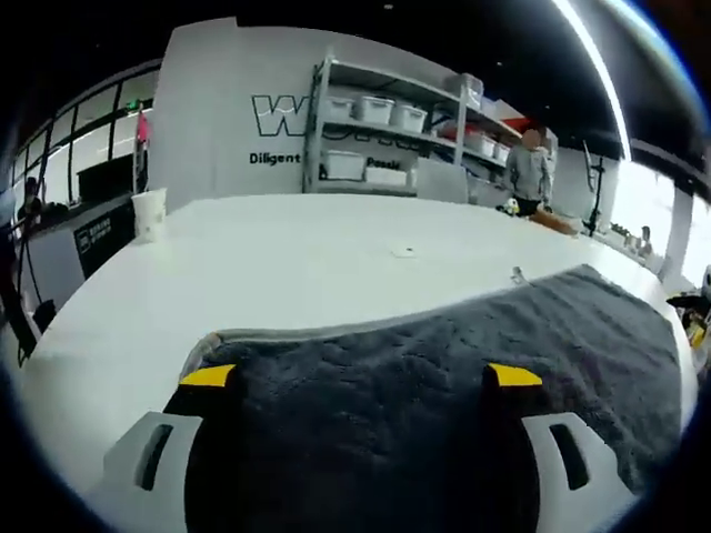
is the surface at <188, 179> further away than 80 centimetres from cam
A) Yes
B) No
A
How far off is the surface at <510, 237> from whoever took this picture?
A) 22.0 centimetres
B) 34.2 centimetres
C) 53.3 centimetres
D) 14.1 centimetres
C
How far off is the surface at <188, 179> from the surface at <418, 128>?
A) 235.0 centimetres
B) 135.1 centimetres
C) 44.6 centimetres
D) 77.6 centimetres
A
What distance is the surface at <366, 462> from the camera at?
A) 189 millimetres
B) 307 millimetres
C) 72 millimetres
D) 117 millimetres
C
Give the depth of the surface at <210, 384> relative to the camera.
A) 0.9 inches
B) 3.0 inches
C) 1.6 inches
B
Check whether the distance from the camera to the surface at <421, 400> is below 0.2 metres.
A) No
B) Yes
B
